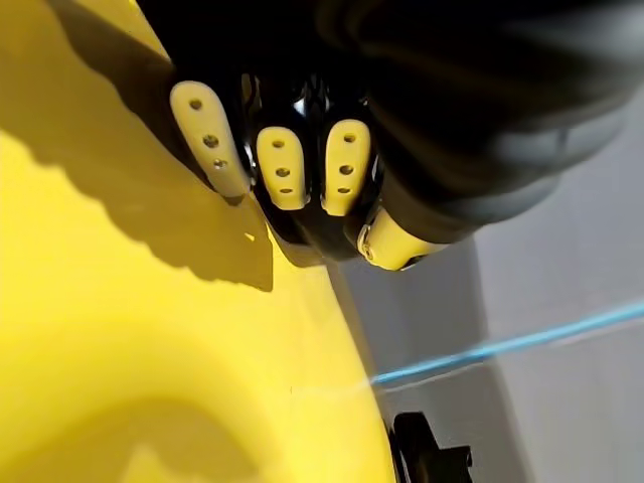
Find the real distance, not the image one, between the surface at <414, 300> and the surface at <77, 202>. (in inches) ~27.5 in
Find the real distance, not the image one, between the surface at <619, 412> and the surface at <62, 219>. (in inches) ~43.3 in
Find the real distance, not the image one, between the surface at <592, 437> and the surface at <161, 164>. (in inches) ~42.3 in
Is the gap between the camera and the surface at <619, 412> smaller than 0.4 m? No
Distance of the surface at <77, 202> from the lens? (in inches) ~3.1 in
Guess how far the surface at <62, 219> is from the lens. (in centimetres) ~7.4 cm
